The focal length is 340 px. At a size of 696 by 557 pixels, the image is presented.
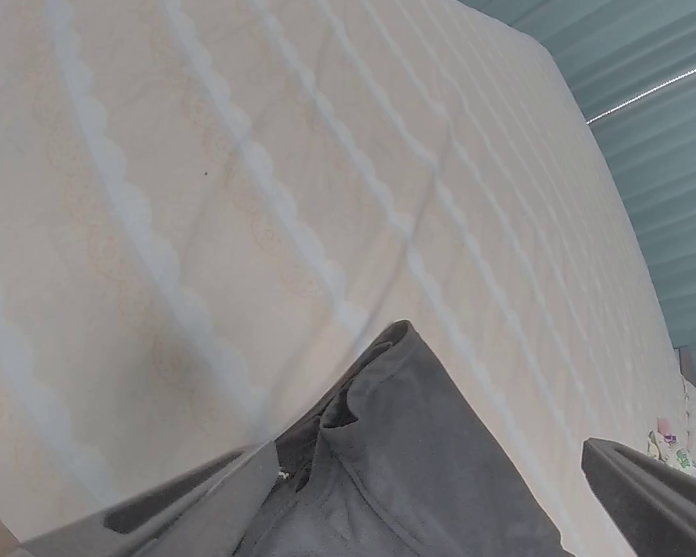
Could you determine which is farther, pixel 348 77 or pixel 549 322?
pixel 549 322

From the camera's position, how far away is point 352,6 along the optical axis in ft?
0.987

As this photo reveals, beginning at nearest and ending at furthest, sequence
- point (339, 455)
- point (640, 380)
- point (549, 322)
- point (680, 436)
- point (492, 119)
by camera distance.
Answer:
point (339, 455), point (549, 322), point (492, 119), point (640, 380), point (680, 436)

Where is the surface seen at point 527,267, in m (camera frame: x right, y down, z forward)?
(0.202, -0.014, 0.346)

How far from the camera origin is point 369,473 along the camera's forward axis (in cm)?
15.1

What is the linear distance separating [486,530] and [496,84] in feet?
1.940

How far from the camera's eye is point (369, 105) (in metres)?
0.269

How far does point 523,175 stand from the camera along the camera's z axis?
413 mm

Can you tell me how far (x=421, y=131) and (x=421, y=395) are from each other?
23.9cm

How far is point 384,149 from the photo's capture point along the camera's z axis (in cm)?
26.3

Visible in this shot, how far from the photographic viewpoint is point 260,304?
0.586ft

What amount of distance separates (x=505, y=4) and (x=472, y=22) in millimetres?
1100

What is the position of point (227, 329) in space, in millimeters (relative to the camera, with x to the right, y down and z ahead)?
(-60, 25, 166)

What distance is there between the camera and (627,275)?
68.1cm

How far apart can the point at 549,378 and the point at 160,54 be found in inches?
17.43

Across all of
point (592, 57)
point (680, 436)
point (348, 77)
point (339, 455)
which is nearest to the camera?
point (339, 455)

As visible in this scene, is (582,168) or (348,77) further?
(582,168)

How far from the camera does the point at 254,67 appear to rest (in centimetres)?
21.5

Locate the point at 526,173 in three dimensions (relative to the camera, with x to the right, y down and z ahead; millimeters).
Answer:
(248, -154, 422)

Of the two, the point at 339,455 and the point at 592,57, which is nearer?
the point at 339,455

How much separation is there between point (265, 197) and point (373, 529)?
7.67 inches

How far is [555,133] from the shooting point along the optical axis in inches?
23.57

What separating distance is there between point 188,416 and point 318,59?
0.869 ft
